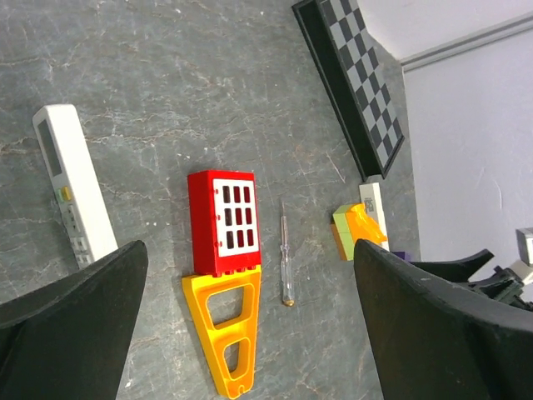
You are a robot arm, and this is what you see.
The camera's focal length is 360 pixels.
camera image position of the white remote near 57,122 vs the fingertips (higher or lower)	Higher.
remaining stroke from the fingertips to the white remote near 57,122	4 in.
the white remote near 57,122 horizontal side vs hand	Left.
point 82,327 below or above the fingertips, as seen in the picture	Below.
